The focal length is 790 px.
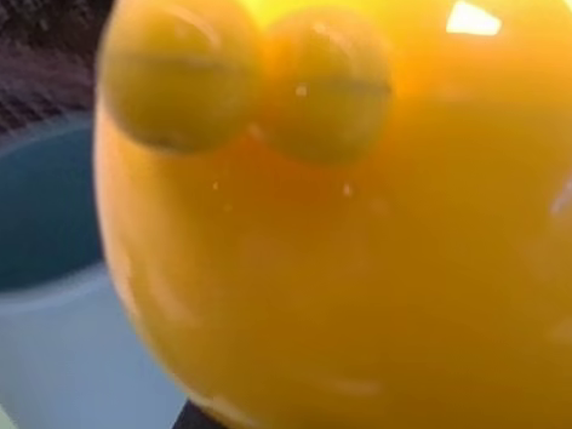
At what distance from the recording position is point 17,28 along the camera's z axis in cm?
51.0

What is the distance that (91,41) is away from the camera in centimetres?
50.4

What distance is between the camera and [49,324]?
0.191 metres

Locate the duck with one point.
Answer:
(433, 127)

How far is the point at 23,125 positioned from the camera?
13.54 inches

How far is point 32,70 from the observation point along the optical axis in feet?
0.981
